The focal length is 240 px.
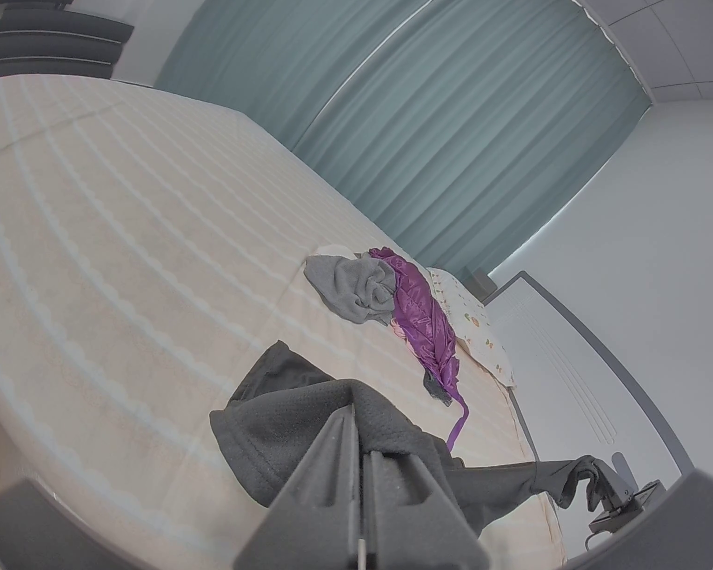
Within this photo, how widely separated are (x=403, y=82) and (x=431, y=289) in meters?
1.345

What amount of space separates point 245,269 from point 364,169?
1.423m

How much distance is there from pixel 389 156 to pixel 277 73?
1028mm

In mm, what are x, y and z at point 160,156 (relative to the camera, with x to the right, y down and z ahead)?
(-434, -286, 407)

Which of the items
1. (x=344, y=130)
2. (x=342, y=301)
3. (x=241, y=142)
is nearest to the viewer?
(x=342, y=301)

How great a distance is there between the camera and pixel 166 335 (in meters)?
0.225

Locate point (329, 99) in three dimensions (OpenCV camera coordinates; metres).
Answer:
(-0.184, -1.254, 1.384)

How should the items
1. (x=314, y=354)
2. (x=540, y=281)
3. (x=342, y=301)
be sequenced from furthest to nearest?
(x=540, y=281) > (x=342, y=301) > (x=314, y=354)

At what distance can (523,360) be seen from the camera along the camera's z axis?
93.9 centimetres

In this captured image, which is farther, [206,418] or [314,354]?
[314,354]

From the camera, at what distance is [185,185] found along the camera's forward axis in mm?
412

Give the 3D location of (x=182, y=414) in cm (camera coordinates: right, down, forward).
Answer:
(-17.0, 12.4, 18.6)

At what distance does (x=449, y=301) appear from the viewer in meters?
1.060

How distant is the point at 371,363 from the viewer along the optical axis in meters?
0.448

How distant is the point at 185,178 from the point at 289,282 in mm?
326

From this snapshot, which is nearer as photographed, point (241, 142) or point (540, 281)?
point (241, 142)

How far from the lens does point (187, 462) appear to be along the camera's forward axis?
15.9 centimetres

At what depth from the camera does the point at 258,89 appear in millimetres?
1399

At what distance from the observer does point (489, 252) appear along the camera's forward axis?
1.663 m

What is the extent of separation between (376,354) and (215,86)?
7.454ft

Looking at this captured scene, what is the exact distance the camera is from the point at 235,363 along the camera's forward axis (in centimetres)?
26.6

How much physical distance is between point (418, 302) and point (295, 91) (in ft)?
5.562

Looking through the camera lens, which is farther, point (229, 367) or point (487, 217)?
point (487, 217)
